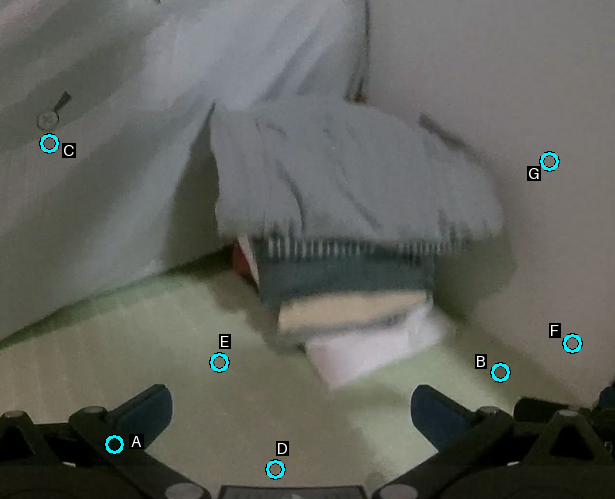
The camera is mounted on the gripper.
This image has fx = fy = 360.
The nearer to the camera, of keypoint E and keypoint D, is keypoint D.
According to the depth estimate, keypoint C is 35 cm from the camera.
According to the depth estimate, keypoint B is 45 cm from the camera.
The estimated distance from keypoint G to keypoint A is 51 cm.
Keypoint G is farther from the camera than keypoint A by 33 cm.
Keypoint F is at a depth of 41 cm.
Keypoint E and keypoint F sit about 49 cm from each other.
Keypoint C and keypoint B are 67 cm apart.
